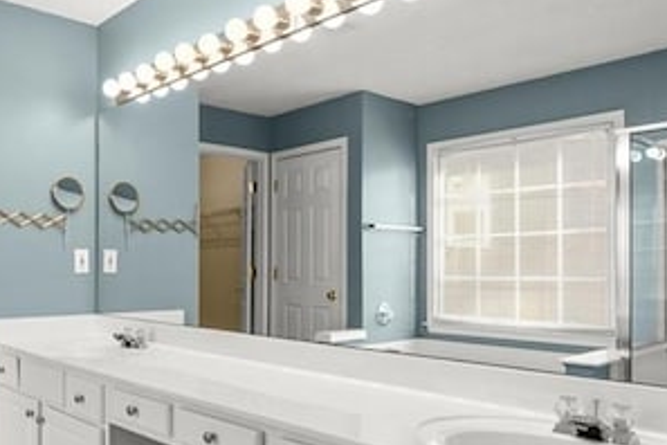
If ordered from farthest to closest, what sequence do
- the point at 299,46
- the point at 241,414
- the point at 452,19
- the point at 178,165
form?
the point at 178,165 > the point at 299,46 > the point at 452,19 > the point at 241,414

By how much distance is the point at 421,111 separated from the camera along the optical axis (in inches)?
74.5

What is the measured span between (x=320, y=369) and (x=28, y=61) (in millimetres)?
2074

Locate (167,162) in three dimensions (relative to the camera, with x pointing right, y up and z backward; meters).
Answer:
(-0.74, 0.26, -2.79)

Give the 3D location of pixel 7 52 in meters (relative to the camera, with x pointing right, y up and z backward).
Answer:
(-1.54, 0.81, -2.87)

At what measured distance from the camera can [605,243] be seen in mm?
1582

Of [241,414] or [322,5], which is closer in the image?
[241,414]

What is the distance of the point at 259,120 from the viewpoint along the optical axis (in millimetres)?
2351

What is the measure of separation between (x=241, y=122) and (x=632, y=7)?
1.28 m

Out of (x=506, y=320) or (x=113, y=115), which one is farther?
(x=113, y=115)

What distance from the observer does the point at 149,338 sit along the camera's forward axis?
9.06ft

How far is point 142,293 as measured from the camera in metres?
2.90

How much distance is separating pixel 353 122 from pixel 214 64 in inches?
28.9

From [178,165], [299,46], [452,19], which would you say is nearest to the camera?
[452,19]

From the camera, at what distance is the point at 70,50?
123 inches

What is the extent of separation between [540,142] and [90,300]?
90.1 inches

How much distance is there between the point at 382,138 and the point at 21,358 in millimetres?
1688

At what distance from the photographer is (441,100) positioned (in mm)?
1865

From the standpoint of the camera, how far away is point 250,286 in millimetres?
2332

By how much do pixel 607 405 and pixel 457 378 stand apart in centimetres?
36

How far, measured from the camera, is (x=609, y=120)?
1601 millimetres

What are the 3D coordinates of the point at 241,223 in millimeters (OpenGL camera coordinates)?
(-349, -5, -2354)

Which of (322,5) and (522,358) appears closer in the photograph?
(522,358)
